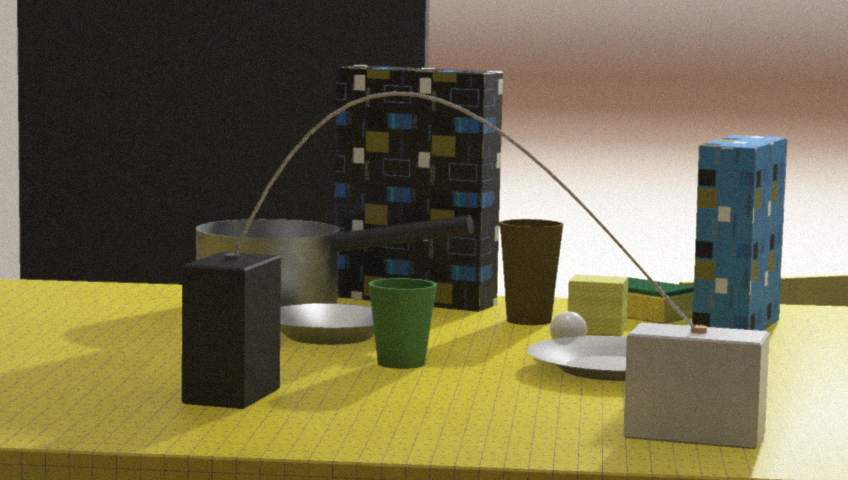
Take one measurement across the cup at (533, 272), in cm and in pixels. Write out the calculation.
True size: about 6.2 cm
Edge pixels: (503, 272), (557, 272)
Size in pixels = 557 - 503 = 54 px
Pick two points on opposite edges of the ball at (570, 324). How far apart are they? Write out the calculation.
True size: about 3.7 cm
Edge pixels: (550, 326), (585, 323)
Size in pixels = sqrt((585 - 550)^2 + (326 - 323)^2) = 35 px
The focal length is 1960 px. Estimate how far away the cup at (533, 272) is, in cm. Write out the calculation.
Depth = focal length * true size / size in pixels = 1960 * 6.2 / 54 = 225.0 cm
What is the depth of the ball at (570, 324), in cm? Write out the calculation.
Depth = focal length * true size / size in pixels = 1960 * 3.7 / 35 = 207.2 cm
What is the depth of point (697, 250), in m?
2.175
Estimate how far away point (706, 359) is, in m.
1.684
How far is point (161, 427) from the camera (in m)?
1.723
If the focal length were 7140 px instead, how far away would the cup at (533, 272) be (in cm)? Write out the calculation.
Depth = focal length * true size / size in pixels = 7140 * 6.2 / 54 = 819.8 cm
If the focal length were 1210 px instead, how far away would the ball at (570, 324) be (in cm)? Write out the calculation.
Depth = focal length * true size / size in pixels = 1210 * 3.7 / 35 = 127.9 cm
